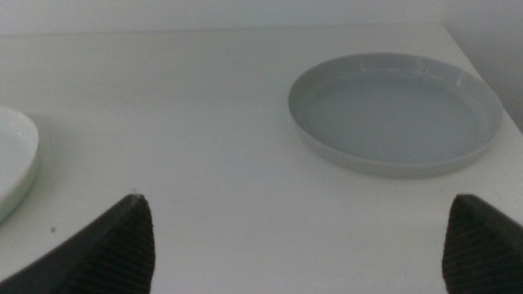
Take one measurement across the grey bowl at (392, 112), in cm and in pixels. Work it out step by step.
Real span ≈ 17.9 cm
Edges: (291, 115), (503, 115)
Apparent span = 503 − 291 = 212 px
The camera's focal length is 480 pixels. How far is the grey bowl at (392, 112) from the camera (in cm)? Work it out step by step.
Distance from the camera = focal length × real span / apparent span = 480 × 17.9 / 212 = 40.5 cm
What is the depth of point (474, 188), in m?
0.36
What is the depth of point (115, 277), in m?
0.10
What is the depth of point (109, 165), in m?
0.39
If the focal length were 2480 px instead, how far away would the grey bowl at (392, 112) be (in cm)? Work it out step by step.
Distance from the camera = focal length × real span / apparent span = 2480 × 17.9 / 212 = 209.4 cm
